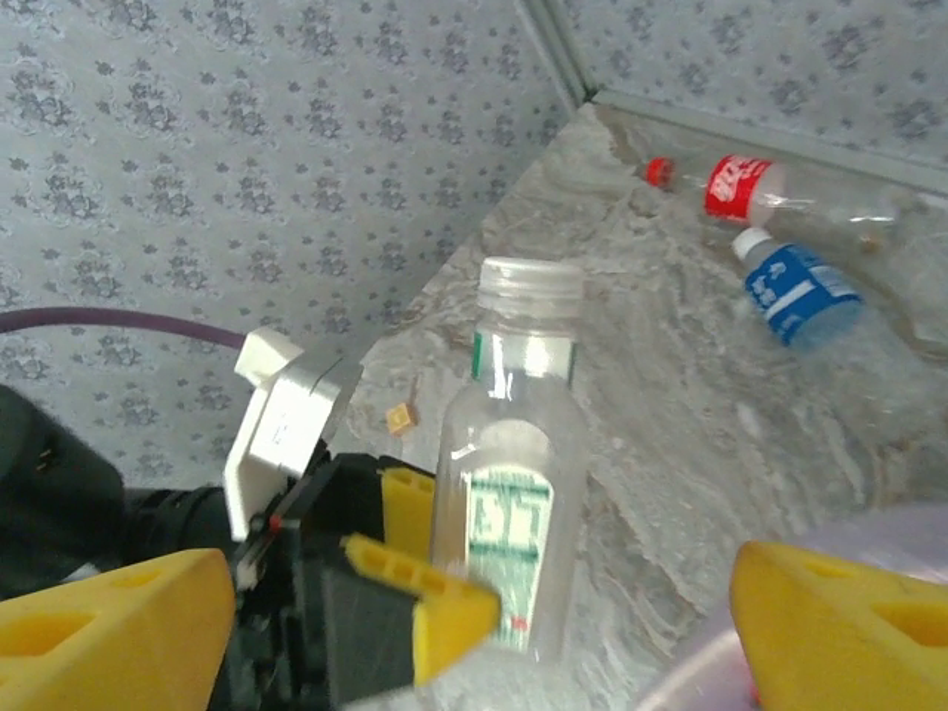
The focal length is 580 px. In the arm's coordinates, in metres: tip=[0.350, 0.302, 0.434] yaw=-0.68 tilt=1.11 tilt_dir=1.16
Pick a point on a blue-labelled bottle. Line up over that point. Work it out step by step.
Blue-labelled bottle: pixel (800, 291)
Spot straight below the gripper: (774, 703)
Error right in the picture: about 0.104 m
Error up in the picture: about 0.271 m
Picture right, in the arm's axes = (cos(yaw), sin(yaw)) = (cos(-0.68), sin(-0.68)) = (0.778, -0.629)
Picture up, in the arm's axes = (-sin(yaw), cos(yaw)) = (0.629, 0.778)
Move = error right * picture right + error up * picture up = 0.104 * (0.778, -0.629) + 0.271 * (0.629, 0.778) = (0.251, 0.145) m
New position = tip + move = (0.350, 0.302) + (0.251, 0.145) = (0.601, 0.447) m
Distance to move = sqrt(0.251^2 + 0.145^2) = 0.290 m
Already lined up (within 0.02 m)? 0.290 >= 0.02, so no
